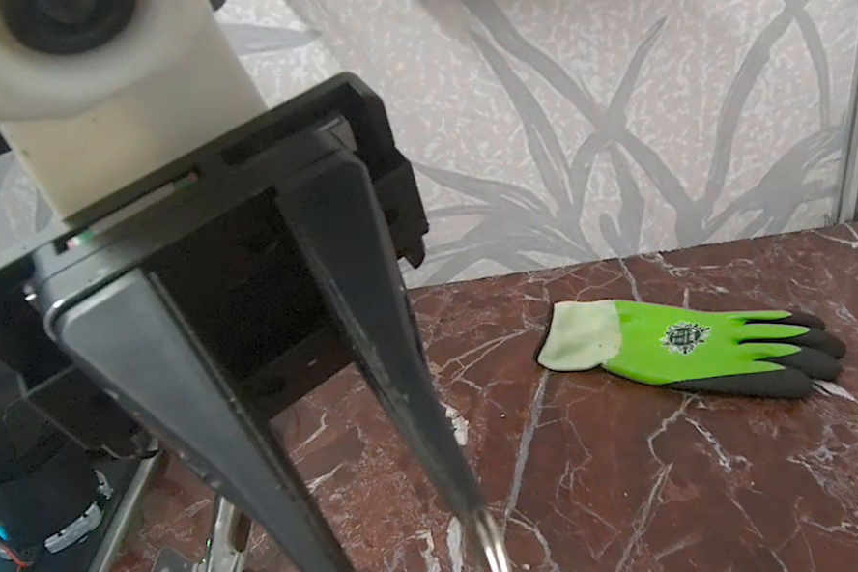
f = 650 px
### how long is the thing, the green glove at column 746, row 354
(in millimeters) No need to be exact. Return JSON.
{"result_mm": 238}

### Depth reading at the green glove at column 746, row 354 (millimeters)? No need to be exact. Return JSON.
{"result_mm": 524}

